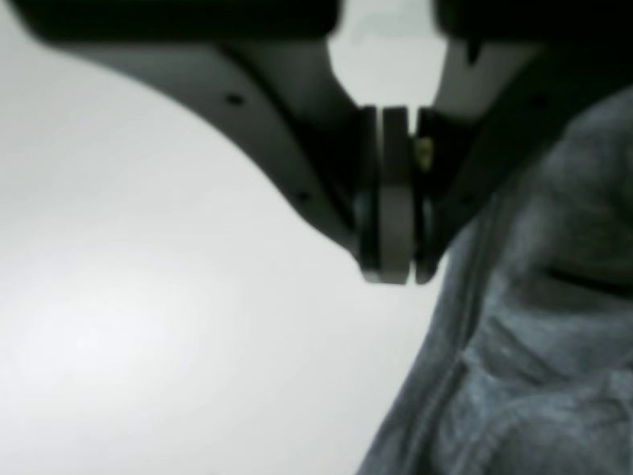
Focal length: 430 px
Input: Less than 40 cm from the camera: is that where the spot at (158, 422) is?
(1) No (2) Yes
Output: (2)
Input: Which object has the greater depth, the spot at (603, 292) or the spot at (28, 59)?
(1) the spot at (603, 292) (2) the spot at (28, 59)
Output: (2)
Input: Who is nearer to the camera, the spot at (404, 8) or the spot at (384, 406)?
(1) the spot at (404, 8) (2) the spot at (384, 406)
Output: (2)
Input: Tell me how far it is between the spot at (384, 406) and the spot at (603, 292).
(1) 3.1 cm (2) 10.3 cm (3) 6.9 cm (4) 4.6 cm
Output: (2)
